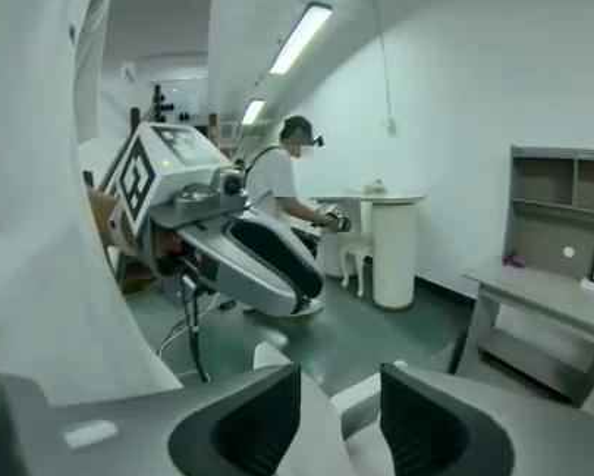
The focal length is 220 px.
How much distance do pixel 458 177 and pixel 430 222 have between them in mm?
397

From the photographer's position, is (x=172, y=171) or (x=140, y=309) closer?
(x=172, y=171)

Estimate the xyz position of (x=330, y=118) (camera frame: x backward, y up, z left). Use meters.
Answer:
(-2.411, 1.395, -0.355)

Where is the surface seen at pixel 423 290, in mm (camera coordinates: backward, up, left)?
(-1546, -411, -993)

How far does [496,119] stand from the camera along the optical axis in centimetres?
84.4

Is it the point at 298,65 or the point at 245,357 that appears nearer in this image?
the point at 245,357

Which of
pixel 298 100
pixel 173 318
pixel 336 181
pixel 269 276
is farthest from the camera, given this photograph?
pixel 298 100

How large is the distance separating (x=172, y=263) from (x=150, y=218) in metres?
0.04

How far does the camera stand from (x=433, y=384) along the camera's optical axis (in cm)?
6.5

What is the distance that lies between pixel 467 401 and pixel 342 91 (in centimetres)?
262.8

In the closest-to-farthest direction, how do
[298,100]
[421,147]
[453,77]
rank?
[453,77] → [421,147] → [298,100]

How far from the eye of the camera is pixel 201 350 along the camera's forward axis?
4.118ft

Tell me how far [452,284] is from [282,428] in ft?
5.50

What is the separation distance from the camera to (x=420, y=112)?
1316 mm

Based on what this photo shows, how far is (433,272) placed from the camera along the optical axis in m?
1.48

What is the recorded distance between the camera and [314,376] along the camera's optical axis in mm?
970

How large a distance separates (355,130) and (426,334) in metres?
1.92

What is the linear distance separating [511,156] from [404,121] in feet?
2.96

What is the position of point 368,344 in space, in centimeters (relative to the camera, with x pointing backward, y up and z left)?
(-111.4, -59.8, -39.0)

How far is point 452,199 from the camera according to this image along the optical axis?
4.037ft

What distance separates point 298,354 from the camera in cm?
113.5

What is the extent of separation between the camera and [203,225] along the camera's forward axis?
0.568 ft

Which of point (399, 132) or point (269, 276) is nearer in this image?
point (269, 276)
